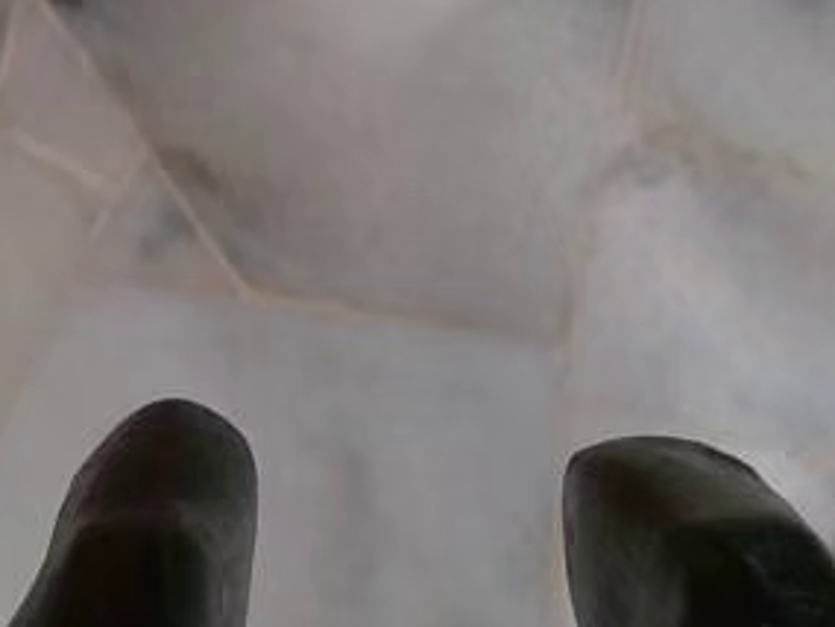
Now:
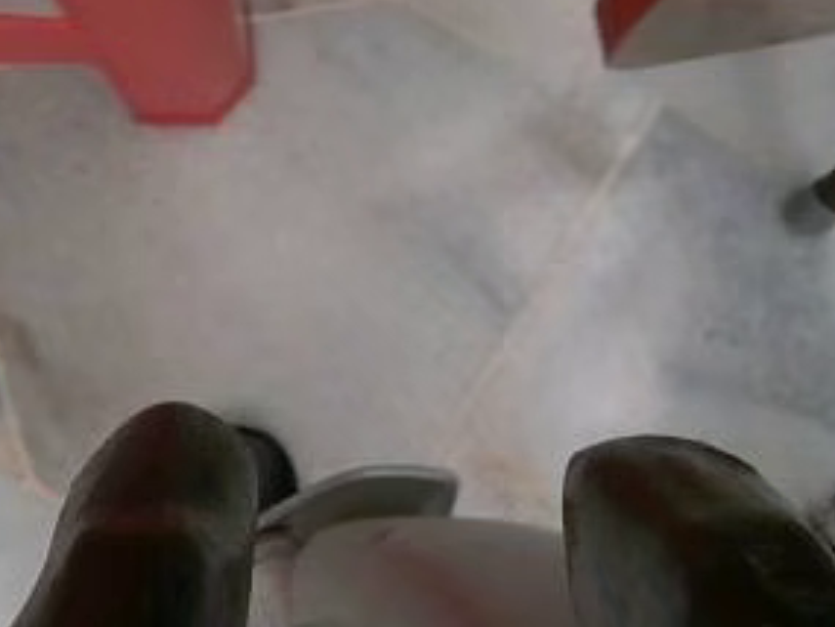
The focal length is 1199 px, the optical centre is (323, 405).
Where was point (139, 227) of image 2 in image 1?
[261, 26]
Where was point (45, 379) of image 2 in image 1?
[225, 193]
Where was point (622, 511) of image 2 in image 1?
on the gripper
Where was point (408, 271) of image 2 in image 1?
out of view
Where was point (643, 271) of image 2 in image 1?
out of view
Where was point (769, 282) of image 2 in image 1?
out of view
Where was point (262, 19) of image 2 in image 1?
out of view
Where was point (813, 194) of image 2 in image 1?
out of view
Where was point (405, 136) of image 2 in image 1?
out of view
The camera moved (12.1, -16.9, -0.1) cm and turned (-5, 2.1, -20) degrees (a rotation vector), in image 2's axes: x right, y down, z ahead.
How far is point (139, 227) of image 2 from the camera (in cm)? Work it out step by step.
In image 1: (261, 26)
Lens distortion: small
Corrected for the turn = (261, 26) rotated by (5, -2.1, 20) degrees = (371, -97)
Parallax in y = -97 − 227 = -324 px
Pixels from centre = -97 − 405 = -502 px
Depth = (focal length × move down − pixels from centre × move ahead) ÷ parallax = (1199 × (-16.9) − (-502) × (-0.1)) ÷ (-324) = (-20263.1 − 50.2) ÷ (-324) = -20313.3 ÷ (-324) = 62.7 cm
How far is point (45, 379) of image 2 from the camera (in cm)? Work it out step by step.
In image 1: (225, 193)
Lens distortion: small
Corrected for the turn = (225, 193) rotated by (5, -2.1, 20) degrees = (278, 55)
Parallax in y = 55 − 379 = -324 px
Pixels from centre = 55 − 405 = -350 px
Depth = (focal length × move down − pixels from centre × move ahead) ÷ parallax = (1199 × (-16.9) − (-350) × (-0.1)) ÷ (-324) = (-20263.1 − 35) ÷ (-324) = -20298.1 ÷ (-324) = 62.6 cm
